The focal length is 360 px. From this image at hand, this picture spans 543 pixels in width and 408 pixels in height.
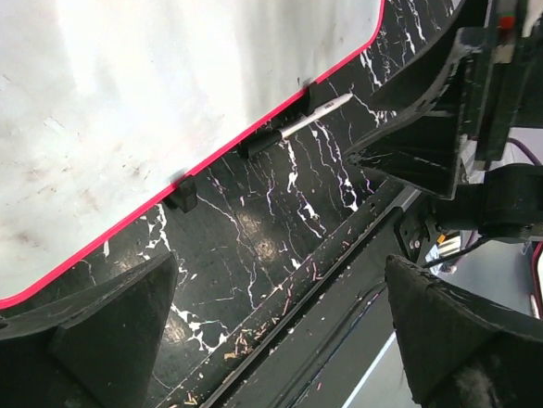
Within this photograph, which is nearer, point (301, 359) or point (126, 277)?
point (126, 277)

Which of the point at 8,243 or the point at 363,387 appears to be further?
the point at 363,387

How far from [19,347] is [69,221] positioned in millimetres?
160

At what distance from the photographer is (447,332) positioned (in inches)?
3.51

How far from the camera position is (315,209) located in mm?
374

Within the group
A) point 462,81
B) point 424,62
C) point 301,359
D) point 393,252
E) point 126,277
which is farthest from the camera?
point 393,252

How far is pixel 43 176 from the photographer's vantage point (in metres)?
0.186

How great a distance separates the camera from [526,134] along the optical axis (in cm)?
66.9

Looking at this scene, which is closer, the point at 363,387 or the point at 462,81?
the point at 462,81

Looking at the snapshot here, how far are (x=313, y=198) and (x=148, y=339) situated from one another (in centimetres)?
27.1

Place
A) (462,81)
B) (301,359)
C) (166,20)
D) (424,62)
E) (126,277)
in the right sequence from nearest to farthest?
(126,277) → (462,81) → (166,20) → (424,62) → (301,359)

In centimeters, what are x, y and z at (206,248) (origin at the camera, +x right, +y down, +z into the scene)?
(-5.4, 3.7, 29.9)

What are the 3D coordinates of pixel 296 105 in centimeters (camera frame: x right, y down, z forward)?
(2.3, -9.3, 34.2)

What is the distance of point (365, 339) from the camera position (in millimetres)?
409

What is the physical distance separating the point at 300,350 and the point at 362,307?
0.100 metres

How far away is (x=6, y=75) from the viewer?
15.7 centimetres

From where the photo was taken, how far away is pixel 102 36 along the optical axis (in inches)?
7.06

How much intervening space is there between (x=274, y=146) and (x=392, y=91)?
11.5 cm

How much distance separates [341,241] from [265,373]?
17.0cm

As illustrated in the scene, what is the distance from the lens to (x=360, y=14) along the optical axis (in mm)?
346

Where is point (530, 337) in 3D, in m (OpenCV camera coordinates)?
(0.048, 0.025, 0.065)

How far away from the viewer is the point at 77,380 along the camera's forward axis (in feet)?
0.264

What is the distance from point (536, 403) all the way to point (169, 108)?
0.725 ft
